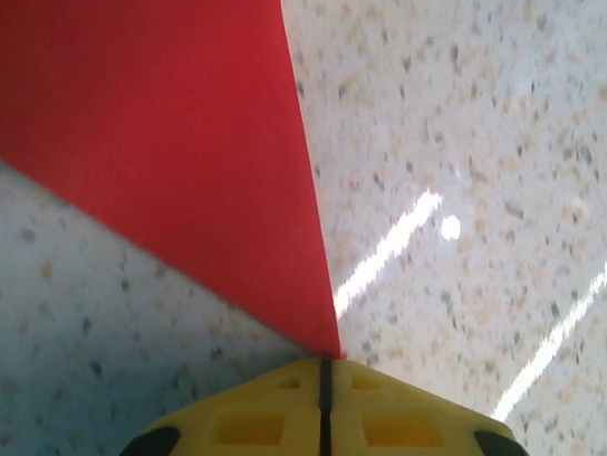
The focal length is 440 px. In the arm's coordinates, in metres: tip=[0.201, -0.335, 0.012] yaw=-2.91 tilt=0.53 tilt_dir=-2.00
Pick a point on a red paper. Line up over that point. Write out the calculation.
Red paper: at (127, 78)
Where the gripper would land: (322, 378)
Offset right in the image ≈ -0.037 m
Offset up in the image ≈ 0.060 m
Image right, in the arm's axes = (cos(yaw), sin(yaw)) = (cos(-2.91), sin(-2.91)) = (-0.973, -0.230)
Image up, in the arm's axes = (-sin(yaw), cos(yaw)) = (0.230, -0.973)
Move = offset right · image right + offset up · image up = -0.037 · (-0.973, -0.230) + 0.060 · (0.230, -0.973) = (0.050, -0.050) m
Goal = tip + move = (0.201, -0.335) + (0.050, -0.050) = (0.251, -0.385) m
Distance to move = √(0.050² + (-0.050)²) = 0.071 m
Lined up before the move (within 0.02 m)? 0.071 ≥ 0.02, so no
